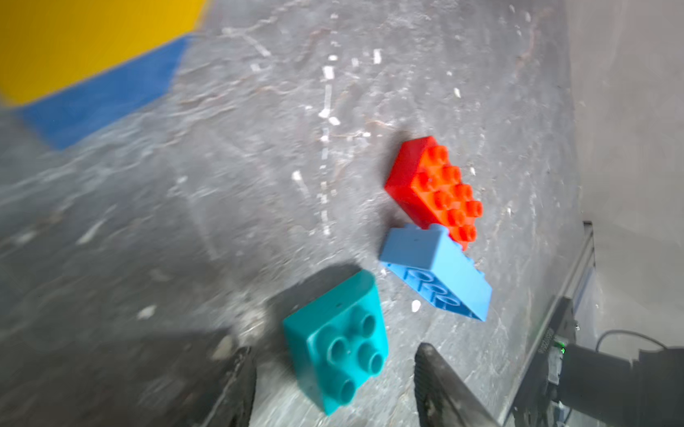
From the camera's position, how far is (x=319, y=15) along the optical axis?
0.396 feet

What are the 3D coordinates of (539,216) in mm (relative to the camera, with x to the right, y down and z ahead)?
(231, 3, 327)

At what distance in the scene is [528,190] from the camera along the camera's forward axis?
0.304 metres

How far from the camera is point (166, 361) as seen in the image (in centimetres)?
8.4

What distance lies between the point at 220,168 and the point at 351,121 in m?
0.067

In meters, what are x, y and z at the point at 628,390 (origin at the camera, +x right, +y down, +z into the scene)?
(0.261, 0.151, 0.258)

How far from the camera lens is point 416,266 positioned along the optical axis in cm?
13.0

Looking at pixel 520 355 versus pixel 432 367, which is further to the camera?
pixel 520 355

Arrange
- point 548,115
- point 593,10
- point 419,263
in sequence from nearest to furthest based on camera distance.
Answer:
point 419,263
point 548,115
point 593,10

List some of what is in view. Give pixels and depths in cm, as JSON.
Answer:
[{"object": "tipped teal lego brick", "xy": [336, 343], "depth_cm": 9.8}]

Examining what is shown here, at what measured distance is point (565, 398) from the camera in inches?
11.52

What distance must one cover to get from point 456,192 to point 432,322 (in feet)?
0.264

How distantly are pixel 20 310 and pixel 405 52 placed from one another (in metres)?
0.187

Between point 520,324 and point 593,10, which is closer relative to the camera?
point 520,324

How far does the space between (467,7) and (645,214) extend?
1.657ft

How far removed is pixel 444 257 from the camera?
0.430ft

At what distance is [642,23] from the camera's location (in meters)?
0.403

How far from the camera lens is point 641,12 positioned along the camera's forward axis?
39.9 cm
